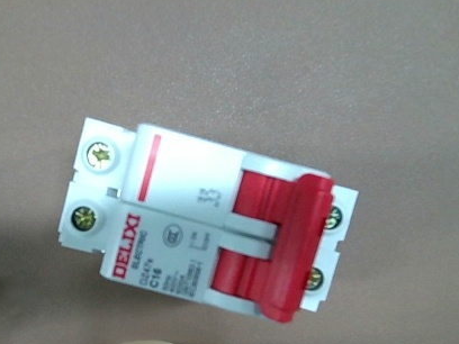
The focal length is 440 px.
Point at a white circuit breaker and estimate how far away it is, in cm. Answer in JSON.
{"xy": [196, 219], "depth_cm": 9.6}
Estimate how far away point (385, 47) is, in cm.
15.4
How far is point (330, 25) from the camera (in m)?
0.153
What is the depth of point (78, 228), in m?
0.120
